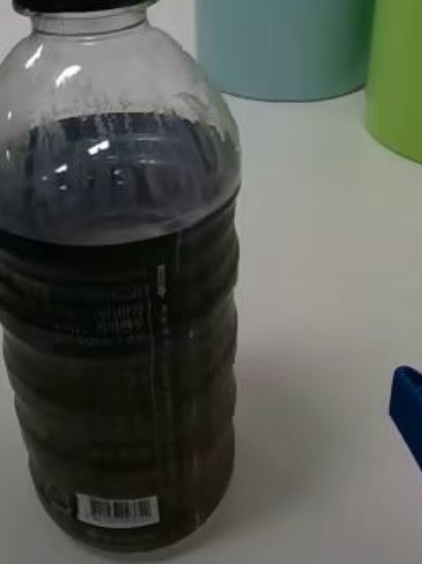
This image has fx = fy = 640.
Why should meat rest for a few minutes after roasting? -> Resting helps the meat keep more of its juices when it is cut.
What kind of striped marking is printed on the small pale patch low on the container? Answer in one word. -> Barcode
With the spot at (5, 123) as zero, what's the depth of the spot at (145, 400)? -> 0.032 meters
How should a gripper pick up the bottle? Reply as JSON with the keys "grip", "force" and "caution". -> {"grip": "close around the sides of the body", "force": "gentle but firm", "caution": "keep it upright and avoid crushing the thin walls"}
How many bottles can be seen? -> Just one
